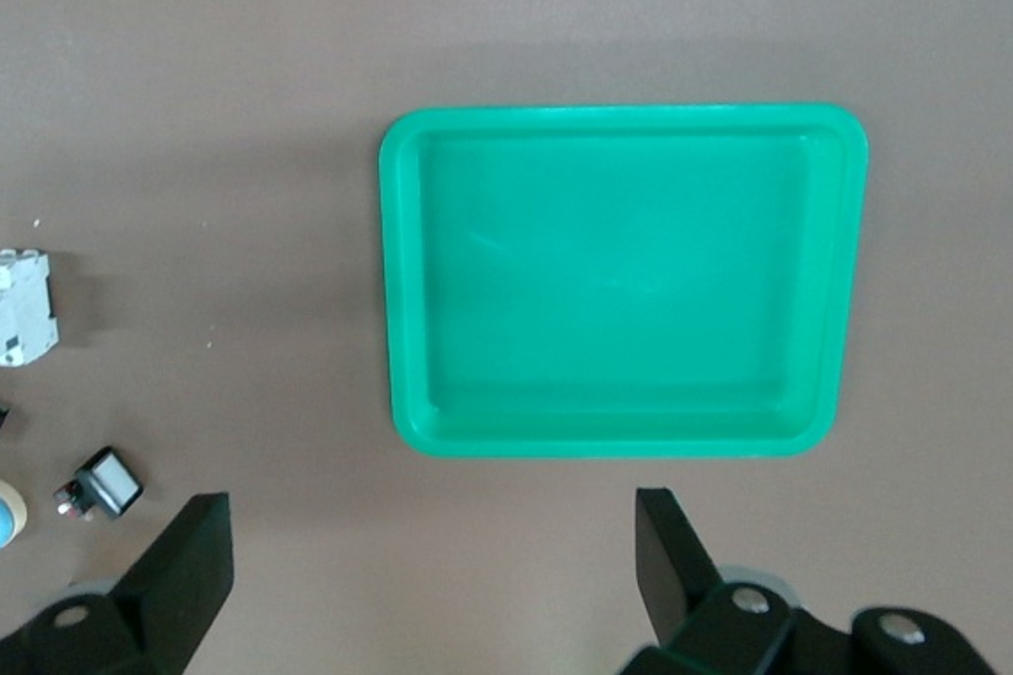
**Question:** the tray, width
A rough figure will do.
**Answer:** about 329 mm

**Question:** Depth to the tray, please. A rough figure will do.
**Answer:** about 515 mm

